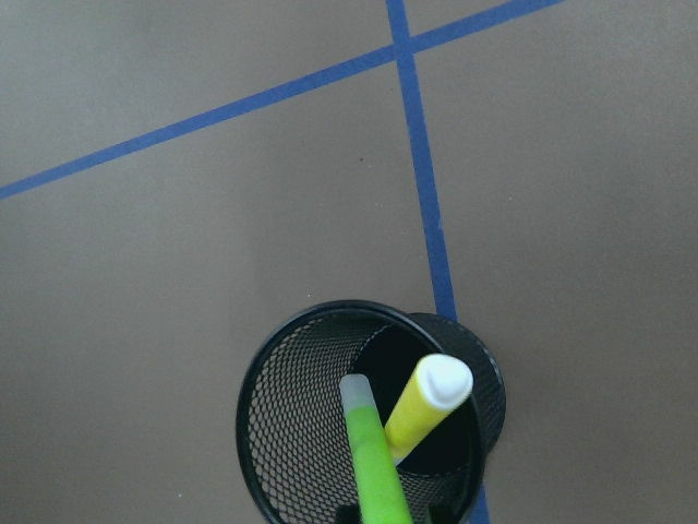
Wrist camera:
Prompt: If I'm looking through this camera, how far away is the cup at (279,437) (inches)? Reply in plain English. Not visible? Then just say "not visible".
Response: Roughly 8.3 inches from the viewpoint.

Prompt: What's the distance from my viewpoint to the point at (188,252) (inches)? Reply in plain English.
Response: The point at (188,252) sits about 12.9 inches away.

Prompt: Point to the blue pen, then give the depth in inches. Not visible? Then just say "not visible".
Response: not visible

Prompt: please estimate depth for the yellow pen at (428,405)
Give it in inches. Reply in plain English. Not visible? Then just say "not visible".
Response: Close to 5.3 inches.

